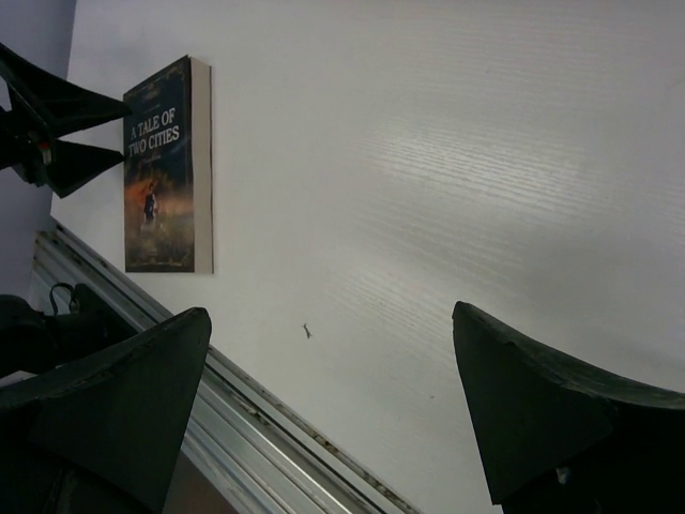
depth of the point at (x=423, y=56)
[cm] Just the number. 27.6
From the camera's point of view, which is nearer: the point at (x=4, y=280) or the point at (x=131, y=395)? point at (x=131, y=395)
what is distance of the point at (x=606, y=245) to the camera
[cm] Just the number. 21.5
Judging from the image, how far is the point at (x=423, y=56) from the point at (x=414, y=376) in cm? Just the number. 21.2
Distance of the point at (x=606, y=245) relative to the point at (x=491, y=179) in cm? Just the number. 7.1
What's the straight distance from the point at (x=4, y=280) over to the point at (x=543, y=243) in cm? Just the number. 81.4
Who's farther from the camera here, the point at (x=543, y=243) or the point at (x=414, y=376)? point at (x=414, y=376)
